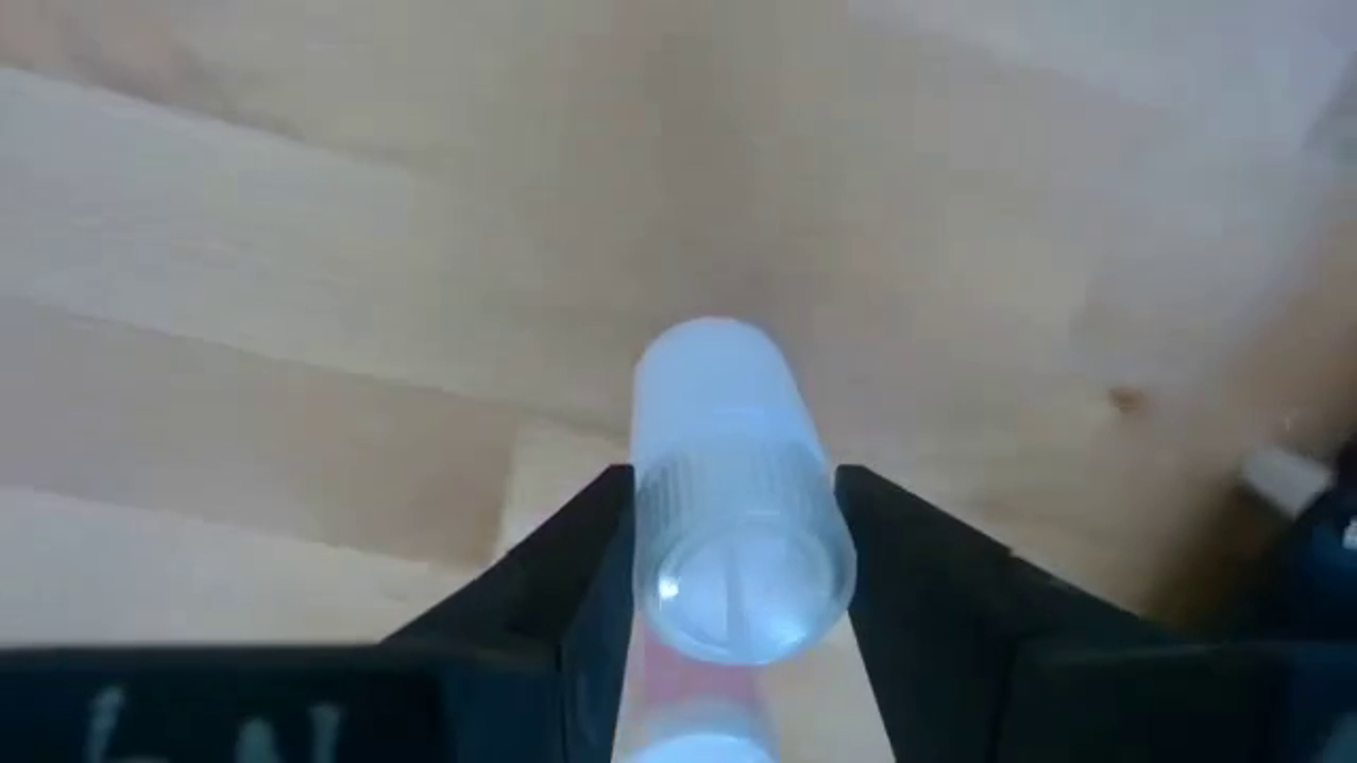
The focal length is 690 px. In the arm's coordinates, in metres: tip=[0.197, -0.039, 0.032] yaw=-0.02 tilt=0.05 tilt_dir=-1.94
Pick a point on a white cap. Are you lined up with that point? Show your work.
White cap: at (730, 562)
Spot straight below the gripper: (741, 492)
Gap right in the image ≈ -0.003 m
Gap up in the image ≈ 0.003 m
Image right, in the arm's axes = (cos(yaw), sin(yaw)) = (cos(-0.02), sin(-0.02)) = (1.000, -0.020)
Image up, in the arm's axes = (-sin(yaw), cos(yaw)) = (0.020, 1.000)
Move = gap right × image right + gap up × image up = -0.003 × (1.000, -0.020) + 0.003 × (0.020, 1.000) = (-0.003, 0.003) m
New position = tip + move = (0.197, -0.039) + (-0.003, 0.003) = (0.194, -0.036) m
Length of the move = √((-0.003)² + 0.003²) = 0.004 m
Lined up (within 0.02 m)? 0.004 < 0.02, so yes
